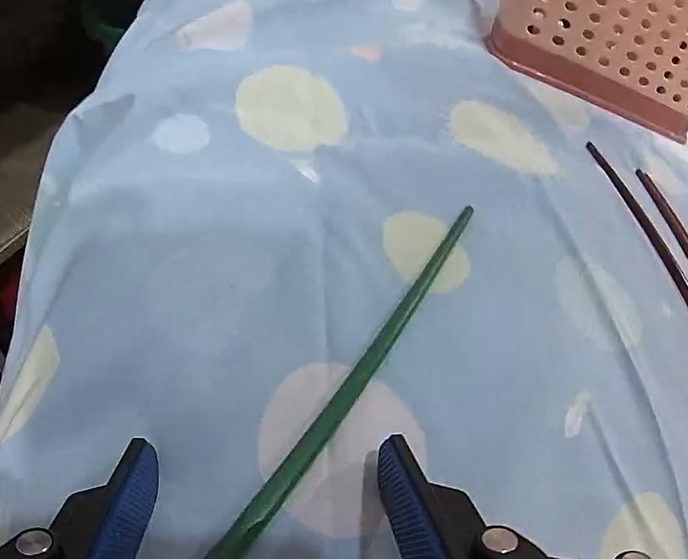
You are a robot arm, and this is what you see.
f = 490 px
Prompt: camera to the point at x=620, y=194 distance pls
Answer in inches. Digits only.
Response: 9.6

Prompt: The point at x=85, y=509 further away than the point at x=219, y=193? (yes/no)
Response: no

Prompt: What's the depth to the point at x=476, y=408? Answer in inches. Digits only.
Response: 5.6

